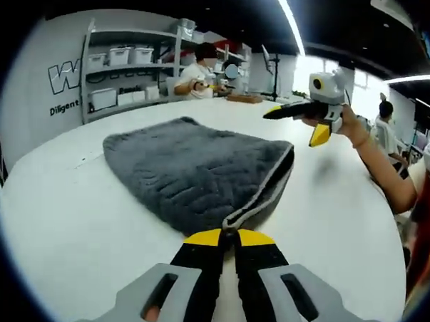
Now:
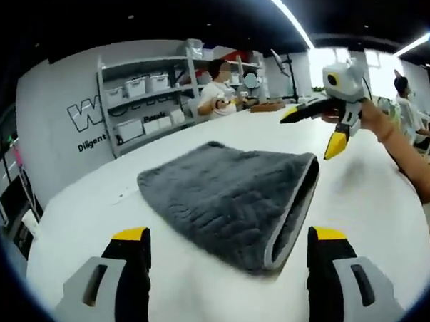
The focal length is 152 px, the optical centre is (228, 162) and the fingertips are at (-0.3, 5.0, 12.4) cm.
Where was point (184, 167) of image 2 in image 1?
[155, 136]
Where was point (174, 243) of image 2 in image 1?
[136, 214]
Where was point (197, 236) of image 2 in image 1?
[162, 208]
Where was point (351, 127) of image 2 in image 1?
[334, 122]
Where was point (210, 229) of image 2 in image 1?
[180, 200]
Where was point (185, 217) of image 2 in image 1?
[152, 184]
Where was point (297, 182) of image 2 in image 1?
[274, 164]
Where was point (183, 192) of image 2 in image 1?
[152, 159]
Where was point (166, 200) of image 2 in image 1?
[132, 165]
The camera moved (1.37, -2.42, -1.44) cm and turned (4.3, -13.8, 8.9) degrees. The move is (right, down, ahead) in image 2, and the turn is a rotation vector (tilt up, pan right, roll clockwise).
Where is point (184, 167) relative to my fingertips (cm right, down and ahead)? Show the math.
In image 1: (155, 136)
Lens distortion: too large to triangulate
Depth: about 34.5 cm
Right of the camera: about -10.2 cm
Down from the camera: about 1.0 cm
From the fingertips = (right, down, depth) - fingertips = (-10.2, 1.0, 34.5) - (-0.3, 5.0, 12.4) = (-9.9, -4.0, 22.1) cm
Between the fingers? no
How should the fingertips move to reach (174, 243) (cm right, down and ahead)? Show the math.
In image 1: (136, 214)
Lens distortion: too large to triangulate
Depth: about 16.7 cm
Right of the camera: about -6.9 cm
Down from the camera: about 10.5 cm
From the fingertips = (right, down, depth) - fingertips = (-6.9, 10.5, 16.7) - (-0.3, 5.0, 12.4) = (-6.6, 5.5, 4.3) cm
Between the fingers? no
